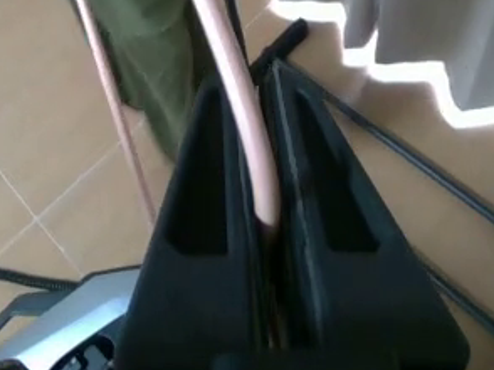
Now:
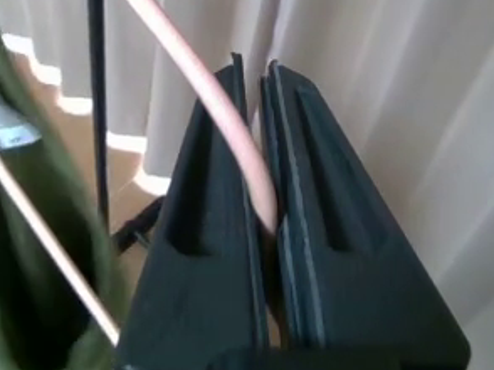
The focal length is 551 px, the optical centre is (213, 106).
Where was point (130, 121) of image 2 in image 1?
out of view
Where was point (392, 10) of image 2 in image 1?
out of view
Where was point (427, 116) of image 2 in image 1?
out of view
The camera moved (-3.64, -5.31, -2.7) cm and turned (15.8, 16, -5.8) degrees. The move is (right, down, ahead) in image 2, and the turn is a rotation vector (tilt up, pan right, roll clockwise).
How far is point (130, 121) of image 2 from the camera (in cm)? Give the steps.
In image 1: out of view, so can't triangulate
Depth ≈ 122.1 cm
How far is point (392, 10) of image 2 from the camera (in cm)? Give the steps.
In image 1: out of view, so can't triangulate
Depth ≈ 64.9 cm
